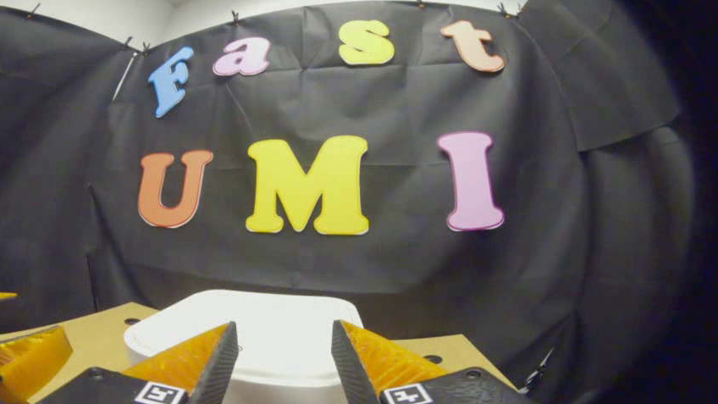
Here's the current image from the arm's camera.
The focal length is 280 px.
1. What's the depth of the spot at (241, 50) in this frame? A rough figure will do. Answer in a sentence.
From the lens, the spot at (241, 50) is about 0.83 metres away.
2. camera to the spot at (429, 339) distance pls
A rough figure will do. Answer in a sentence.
Measured from the camera, the spot at (429, 339) is 0.70 metres away.
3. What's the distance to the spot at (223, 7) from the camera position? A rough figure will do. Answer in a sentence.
From the lens, the spot at (223, 7) is about 1.25 metres away.
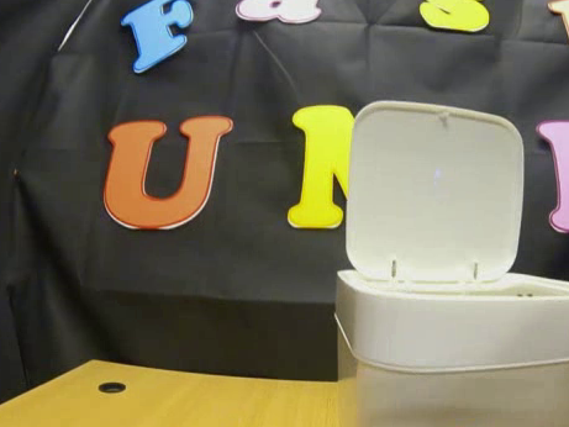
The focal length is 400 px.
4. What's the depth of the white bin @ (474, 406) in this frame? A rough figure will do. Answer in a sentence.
From the lens, the white bin @ (474, 406) is about 0.16 metres away.
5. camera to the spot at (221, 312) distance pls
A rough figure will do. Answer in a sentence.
Measured from the camera, the spot at (221, 312) is 0.72 metres away.
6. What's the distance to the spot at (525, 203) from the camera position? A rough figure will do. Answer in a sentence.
From the lens, the spot at (525, 203) is about 0.68 metres away.
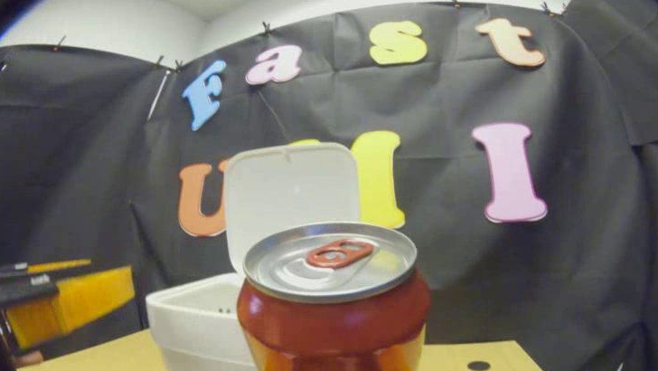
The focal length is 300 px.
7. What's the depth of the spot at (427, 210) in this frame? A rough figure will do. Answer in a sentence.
From the lens, the spot at (427, 210) is about 0.70 metres away.
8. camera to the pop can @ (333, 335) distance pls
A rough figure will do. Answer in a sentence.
Measured from the camera, the pop can @ (333, 335) is 0.07 metres away.
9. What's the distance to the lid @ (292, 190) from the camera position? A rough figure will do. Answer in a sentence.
From the lens, the lid @ (292, 190) is about 0.40 metres away.
